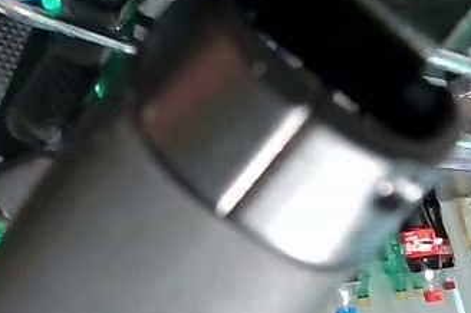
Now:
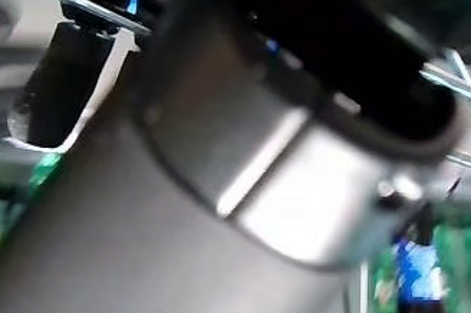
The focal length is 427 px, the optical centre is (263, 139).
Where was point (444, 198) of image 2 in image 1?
hidden
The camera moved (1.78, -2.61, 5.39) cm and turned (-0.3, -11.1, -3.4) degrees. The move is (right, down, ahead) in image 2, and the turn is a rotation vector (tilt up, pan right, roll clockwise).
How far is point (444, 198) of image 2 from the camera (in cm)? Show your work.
In image 1: hidden, so can't triangulate
Depth by eye ~ 56.8 cm
